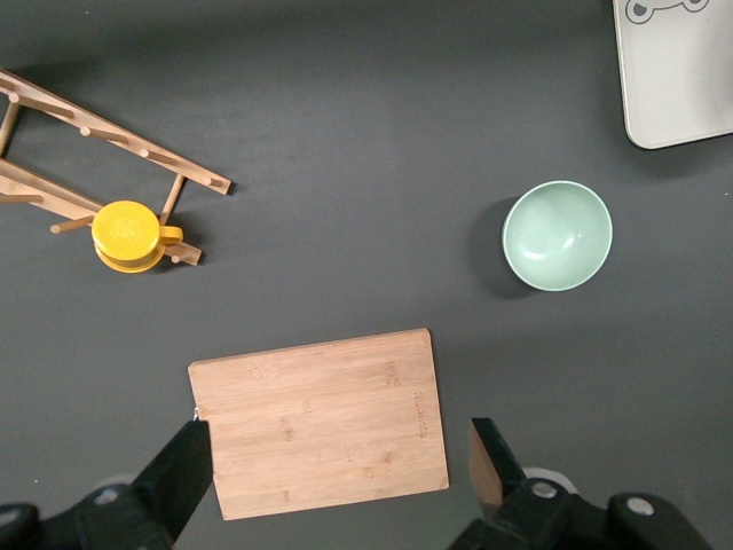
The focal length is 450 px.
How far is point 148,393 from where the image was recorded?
617 mm

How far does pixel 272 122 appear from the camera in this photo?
56.5cm

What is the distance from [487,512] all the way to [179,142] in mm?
577

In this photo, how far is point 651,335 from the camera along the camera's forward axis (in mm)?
617

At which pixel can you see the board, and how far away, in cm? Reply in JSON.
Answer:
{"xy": [321, 418], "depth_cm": 61.5}

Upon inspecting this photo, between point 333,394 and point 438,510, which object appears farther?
point 438,510

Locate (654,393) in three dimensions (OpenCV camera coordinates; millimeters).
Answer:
(408, 163, 631)

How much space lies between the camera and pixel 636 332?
616 millimetres

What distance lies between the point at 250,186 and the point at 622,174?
490mm

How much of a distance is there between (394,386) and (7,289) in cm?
53.8

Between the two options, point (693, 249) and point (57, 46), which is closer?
point (57, 46)

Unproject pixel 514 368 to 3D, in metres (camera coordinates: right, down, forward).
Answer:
(0.203, 0.124, 0.621)

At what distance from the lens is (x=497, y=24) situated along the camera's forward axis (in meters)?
0.552

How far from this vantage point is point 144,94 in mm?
556

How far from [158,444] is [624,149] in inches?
29.76

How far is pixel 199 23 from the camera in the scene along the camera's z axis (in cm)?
54.5

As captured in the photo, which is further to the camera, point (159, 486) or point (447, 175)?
point (447, 175)

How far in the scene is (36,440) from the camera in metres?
0.625
